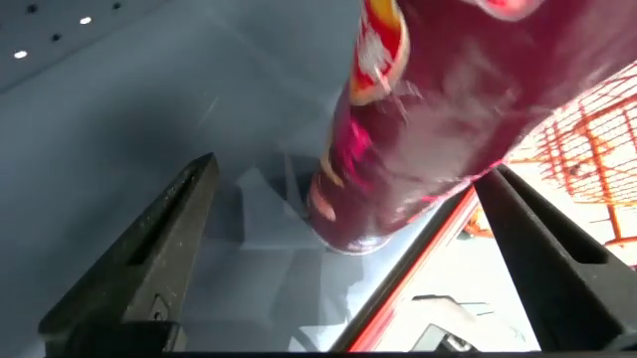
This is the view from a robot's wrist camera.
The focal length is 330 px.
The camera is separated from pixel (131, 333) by 6 cm.
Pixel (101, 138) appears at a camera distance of 20 cm.
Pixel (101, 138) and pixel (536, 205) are 23 cm apart.
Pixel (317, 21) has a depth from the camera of 26 cm.
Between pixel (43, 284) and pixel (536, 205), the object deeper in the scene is pixel (43, 284).
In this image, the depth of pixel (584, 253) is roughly 8 cm.
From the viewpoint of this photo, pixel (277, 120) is 23 cm away.
